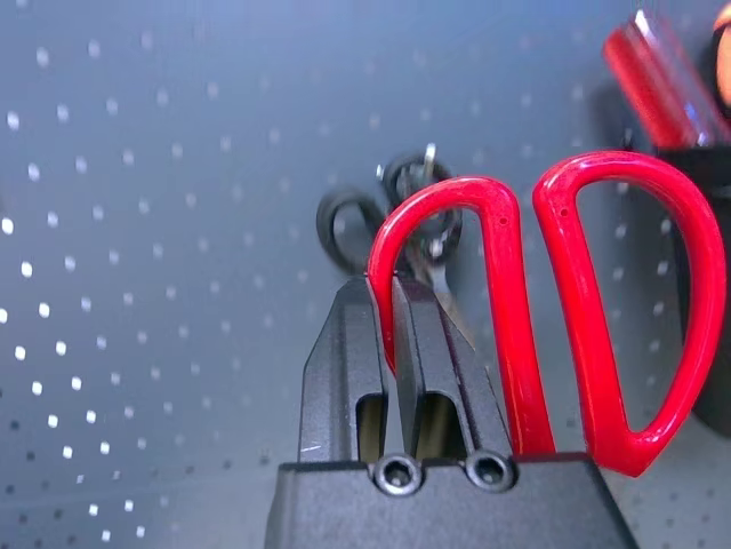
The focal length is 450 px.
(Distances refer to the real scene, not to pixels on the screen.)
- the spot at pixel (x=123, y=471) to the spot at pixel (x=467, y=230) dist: 27 centimeters
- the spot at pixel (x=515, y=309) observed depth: 12 centimeters
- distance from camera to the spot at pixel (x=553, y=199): 12 centimeters
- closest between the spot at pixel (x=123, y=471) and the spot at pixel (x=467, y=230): the spot at pixel (x=467, y=230)
